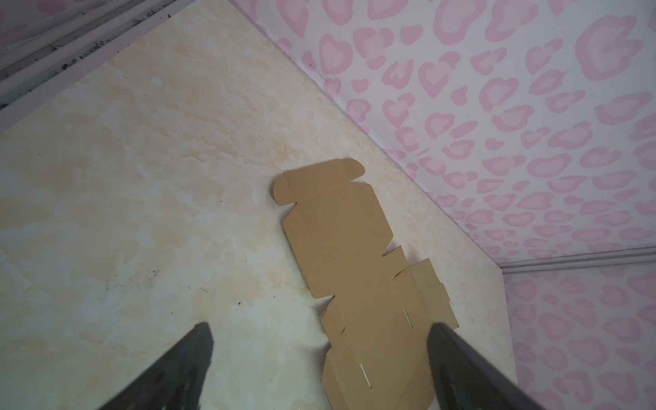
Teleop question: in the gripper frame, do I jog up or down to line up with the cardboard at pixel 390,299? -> down
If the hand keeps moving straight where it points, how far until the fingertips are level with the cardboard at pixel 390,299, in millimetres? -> 257 mm
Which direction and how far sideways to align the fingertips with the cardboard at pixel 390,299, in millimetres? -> 142 mm right
